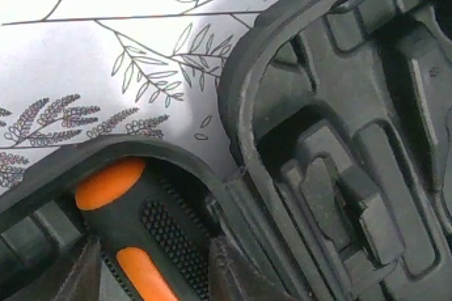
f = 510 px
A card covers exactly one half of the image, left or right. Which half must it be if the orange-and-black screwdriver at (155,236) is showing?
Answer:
right
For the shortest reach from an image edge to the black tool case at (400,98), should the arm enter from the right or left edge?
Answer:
right
